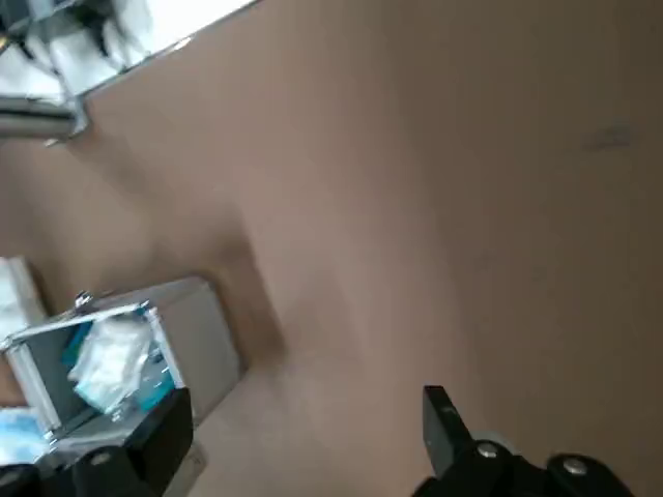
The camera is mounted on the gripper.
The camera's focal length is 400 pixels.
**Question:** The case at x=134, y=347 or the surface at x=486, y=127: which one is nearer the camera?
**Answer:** The surface at x=486, y=127

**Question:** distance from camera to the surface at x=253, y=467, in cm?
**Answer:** Around 60.9 centimeters

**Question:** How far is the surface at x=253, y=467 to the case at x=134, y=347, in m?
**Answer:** Around 0.261 meters

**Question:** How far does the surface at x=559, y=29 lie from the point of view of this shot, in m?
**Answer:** Around 0.373 meters

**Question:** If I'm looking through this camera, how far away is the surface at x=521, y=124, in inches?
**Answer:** Around 15.8 inches

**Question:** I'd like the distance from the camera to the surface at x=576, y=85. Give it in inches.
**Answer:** Around 14.9 inches

